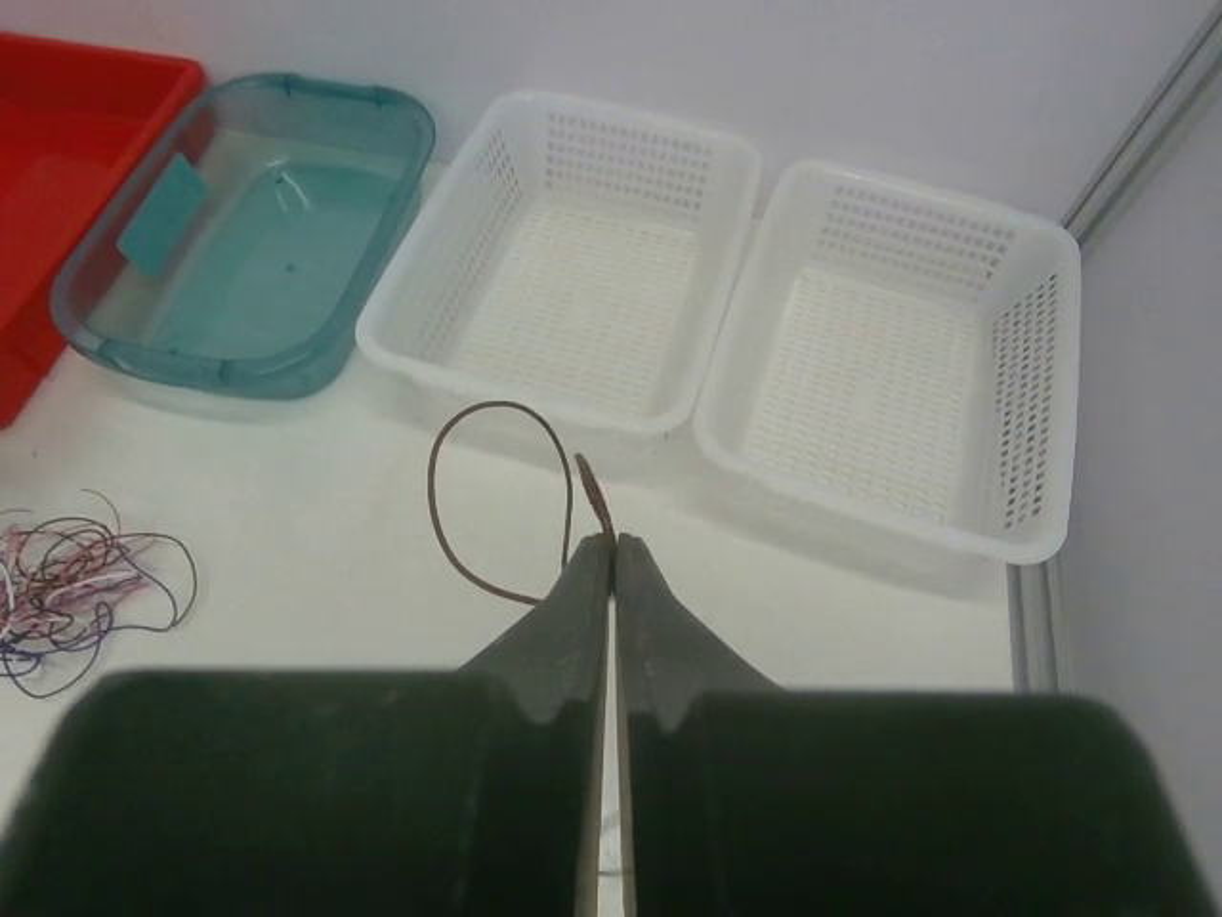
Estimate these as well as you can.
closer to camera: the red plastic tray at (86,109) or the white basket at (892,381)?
The white basket.
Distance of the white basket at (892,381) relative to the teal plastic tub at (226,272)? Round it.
The distance is about 66 cm.
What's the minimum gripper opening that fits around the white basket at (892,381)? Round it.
28 cm
